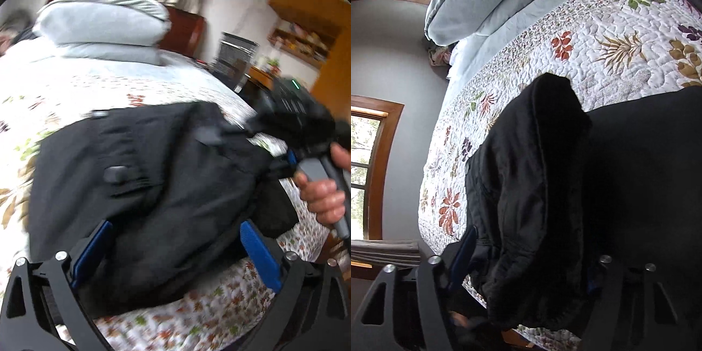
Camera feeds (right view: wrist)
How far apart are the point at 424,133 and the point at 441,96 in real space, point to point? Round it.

50 centimeters

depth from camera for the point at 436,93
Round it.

149 centimeters

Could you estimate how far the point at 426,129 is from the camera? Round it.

140 centimeters

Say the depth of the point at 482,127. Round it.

43 centimeters

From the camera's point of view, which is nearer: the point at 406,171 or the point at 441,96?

The point at 406,171

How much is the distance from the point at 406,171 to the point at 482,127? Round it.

125 centimeters

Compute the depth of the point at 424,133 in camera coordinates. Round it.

138 centimeters

